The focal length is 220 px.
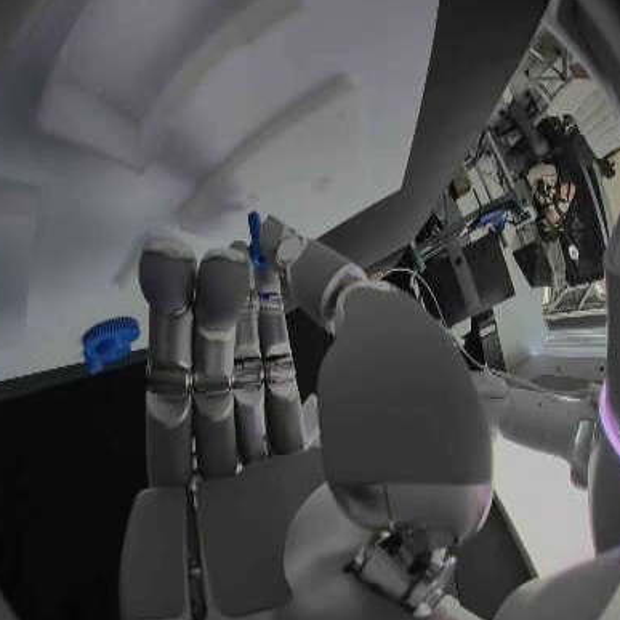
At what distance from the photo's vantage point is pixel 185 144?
0.074 metres

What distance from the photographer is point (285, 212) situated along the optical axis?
0.537 ft

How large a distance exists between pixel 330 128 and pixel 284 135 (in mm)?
29

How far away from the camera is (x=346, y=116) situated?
0.336 ft

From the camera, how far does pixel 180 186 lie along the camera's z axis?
9.2 cm

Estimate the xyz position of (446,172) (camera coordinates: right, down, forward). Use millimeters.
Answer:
(176, -145, 228)

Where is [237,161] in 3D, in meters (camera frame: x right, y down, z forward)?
(-0.036, -0.061, 0.097)

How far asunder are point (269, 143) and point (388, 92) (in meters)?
0.071

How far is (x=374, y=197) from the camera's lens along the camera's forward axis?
220 mm

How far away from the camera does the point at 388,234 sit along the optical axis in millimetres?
400

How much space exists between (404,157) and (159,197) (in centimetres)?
18.9

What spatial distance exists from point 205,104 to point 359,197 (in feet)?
0.552

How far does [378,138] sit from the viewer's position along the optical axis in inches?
5.14

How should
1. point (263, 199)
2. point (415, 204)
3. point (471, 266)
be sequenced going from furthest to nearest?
1. point (471, 266)
2. point (415, 204)
3. point (263, 199)

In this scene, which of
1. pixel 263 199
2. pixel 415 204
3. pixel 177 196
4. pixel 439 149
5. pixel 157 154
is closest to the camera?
pixel 157 154

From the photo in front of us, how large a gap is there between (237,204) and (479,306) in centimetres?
129.1

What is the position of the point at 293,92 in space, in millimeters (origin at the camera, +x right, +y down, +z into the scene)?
(-7, -77, 78)

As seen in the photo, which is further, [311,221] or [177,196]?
[311,221]

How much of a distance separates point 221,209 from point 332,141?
75 mm

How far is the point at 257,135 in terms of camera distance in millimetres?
90

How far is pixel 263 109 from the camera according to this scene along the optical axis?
0.079 meters

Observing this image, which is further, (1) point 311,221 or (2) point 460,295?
(2) point 460,295

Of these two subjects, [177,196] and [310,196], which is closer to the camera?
[177,196]
